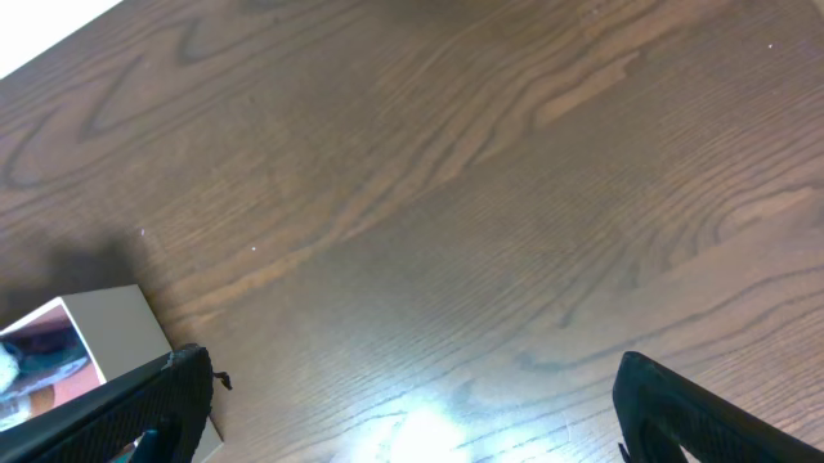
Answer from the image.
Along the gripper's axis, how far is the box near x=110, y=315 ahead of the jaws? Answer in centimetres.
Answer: 24.1 cm.
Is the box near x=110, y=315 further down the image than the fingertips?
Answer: No.
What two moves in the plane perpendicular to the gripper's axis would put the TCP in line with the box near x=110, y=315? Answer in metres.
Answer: Left: 0.278 m, then down: 0.160 m.
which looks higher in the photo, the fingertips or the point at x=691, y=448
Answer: The fingertips.
